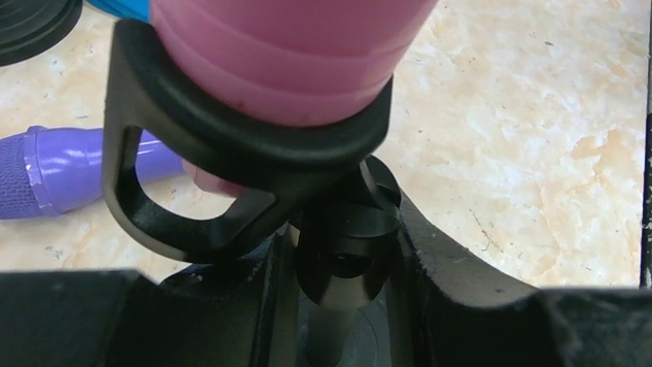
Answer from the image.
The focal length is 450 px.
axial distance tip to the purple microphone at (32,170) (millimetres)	46
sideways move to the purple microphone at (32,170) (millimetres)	left: 153
